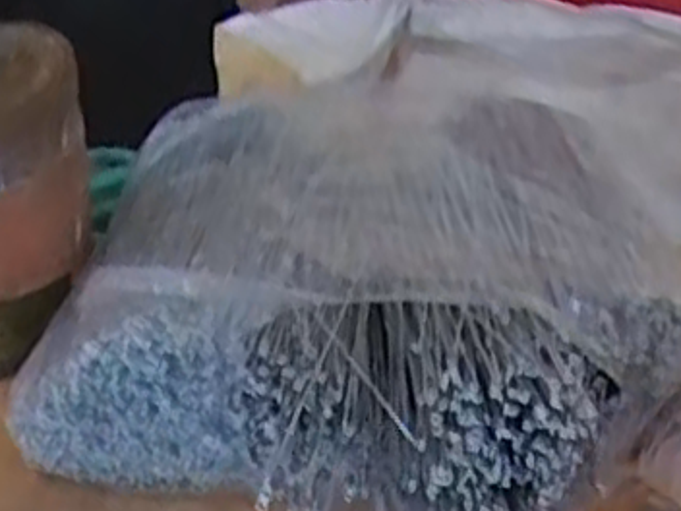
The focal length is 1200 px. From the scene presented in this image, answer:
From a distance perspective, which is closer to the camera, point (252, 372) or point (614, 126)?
point (252, 372)

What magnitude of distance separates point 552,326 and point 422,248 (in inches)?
2.47

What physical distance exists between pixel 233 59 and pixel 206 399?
0.279m

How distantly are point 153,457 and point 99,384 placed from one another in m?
0.034

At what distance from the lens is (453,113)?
0.488 metres

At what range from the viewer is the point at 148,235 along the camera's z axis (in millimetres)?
426

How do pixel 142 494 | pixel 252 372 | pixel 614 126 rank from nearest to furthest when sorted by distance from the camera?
pixel 252 372 → pixel 142 494 → pixel 614 126

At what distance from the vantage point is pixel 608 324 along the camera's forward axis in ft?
1.175

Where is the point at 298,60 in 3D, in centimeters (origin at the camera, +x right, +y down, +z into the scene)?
(-2.0, -9.6, 58.9)

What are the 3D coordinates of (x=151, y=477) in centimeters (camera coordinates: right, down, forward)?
(-6.0, 7.1, 38.2)

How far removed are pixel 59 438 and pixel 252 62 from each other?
270mm

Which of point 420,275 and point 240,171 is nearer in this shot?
point 420,275

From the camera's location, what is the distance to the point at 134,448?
14.61 inches

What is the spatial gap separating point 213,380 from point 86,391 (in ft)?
0.131

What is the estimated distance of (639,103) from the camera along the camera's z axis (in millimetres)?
629

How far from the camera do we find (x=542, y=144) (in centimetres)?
46.9

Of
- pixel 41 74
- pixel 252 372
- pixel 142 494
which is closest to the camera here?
pixel 252 372

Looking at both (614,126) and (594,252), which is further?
(614,126)

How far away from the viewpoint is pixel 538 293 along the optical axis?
13.99 inches

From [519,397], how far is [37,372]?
0.503 feet

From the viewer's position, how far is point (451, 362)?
328 millimetres

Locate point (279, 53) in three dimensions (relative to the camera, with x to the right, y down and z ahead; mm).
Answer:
(-30, -101, 597)

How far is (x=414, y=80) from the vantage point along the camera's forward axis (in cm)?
66.9
